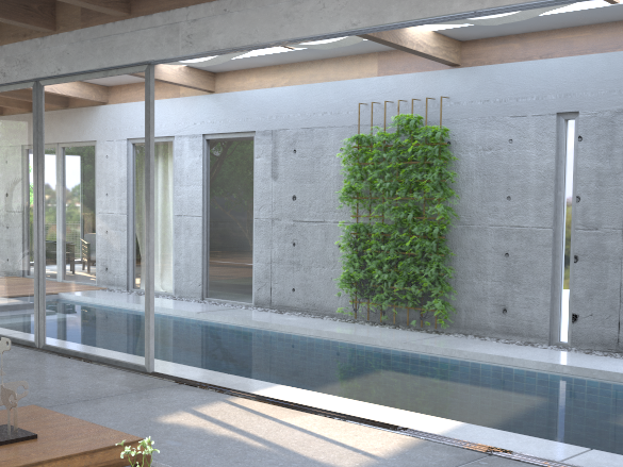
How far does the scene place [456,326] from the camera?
1108 cm

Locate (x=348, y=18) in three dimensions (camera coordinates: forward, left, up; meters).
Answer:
(6.54, -0.25, 1.47)

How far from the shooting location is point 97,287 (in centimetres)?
884

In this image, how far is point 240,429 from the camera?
6.39 metres

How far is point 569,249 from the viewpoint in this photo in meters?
10.2

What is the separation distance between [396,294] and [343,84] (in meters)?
2.80

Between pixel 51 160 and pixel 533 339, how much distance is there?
17.9 feet

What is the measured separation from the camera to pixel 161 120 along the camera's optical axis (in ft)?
47.9

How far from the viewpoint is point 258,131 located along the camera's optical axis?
13.2 metres

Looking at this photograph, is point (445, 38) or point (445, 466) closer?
point (445, 466)

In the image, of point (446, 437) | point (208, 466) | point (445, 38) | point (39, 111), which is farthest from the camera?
point (445, 38)

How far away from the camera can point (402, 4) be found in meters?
6.24

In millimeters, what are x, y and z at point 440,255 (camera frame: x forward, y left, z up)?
(10984, -1476, -261)

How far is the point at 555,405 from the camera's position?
7.64 metres

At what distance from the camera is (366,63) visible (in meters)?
12.0

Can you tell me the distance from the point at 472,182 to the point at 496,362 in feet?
7.50

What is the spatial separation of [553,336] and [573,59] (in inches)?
115

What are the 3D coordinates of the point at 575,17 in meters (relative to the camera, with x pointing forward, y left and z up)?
(9.79, -2.65, 2.17)

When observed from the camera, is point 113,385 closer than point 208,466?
No

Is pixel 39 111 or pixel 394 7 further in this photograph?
pixel 39 111

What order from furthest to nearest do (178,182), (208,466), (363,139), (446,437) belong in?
(178,182) → (363,139) → (446,437) → (208,466)

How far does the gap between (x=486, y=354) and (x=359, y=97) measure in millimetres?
3910

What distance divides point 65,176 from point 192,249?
5.13 meters
